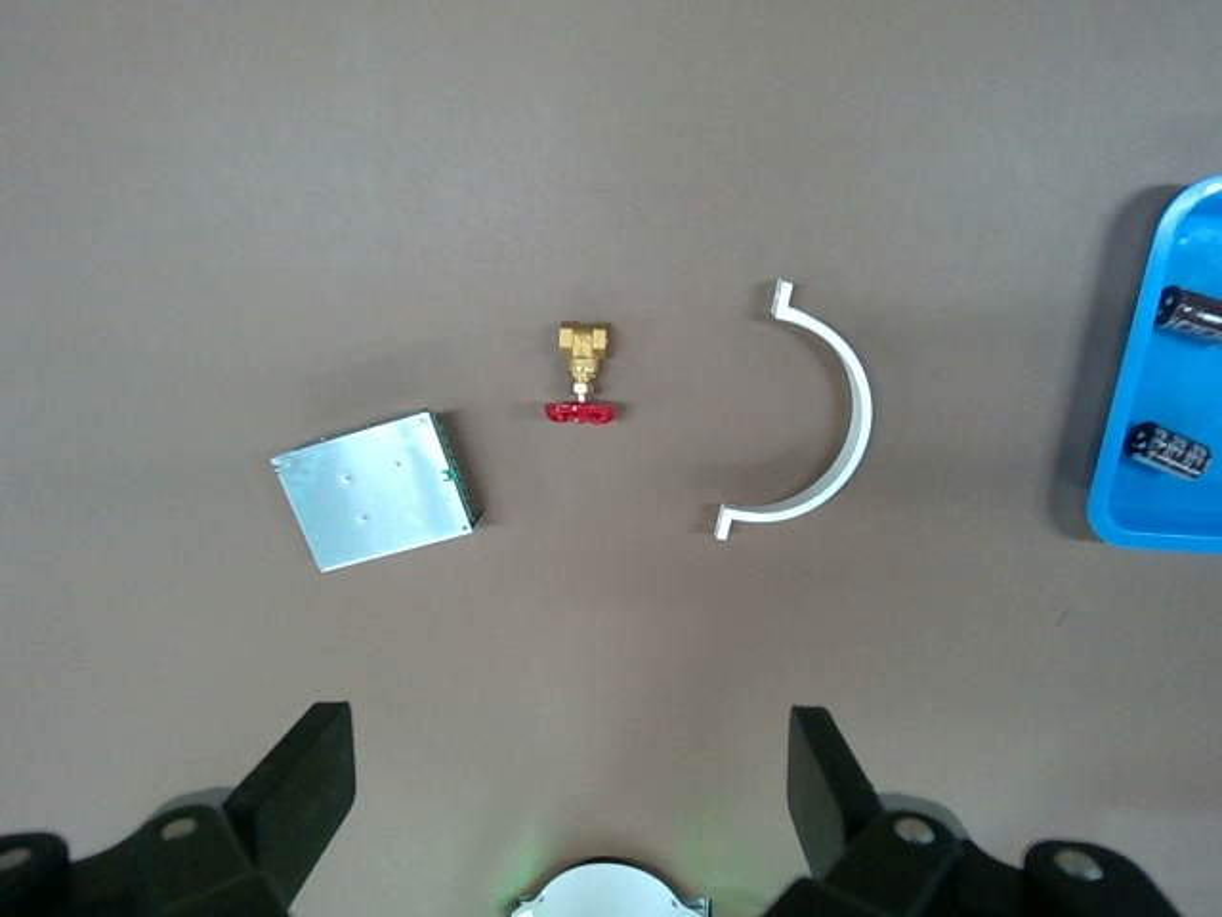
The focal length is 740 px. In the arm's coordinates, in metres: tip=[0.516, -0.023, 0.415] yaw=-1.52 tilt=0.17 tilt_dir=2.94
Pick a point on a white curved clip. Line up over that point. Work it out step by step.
White curved clip: pixel (821, 491)
Where the gripper would land: (626, 411)
Gap right in the image ≈ 0.147 m
Gap up in the image ≈ -0.059 m
Image right, in the arm's axes = (cos(yaw), sin(yaw)) = (cos(-1.52), sin(-1.52)) = (0.051, -0.999)
Image up, in the arm's axes = (-sin(yaw), cos(yaw)) = (0.999, 0.051)
Move = gap right × image right + gap up × image up = 0.147 × (0.051, -0.999) + (-0.059) × (0.999, 0.051) = (-0.051, -0.150) m
Target = tip + move = (0.516, -0.023) + (-0.051, -0.150) = (0.465, -0.173) m
Distance to move = √((-0.051)² + (-0.150)²) = 0.158 m
Lined up to begin with (within 0.02 m)? 0.158 ≥ 0.02, so no
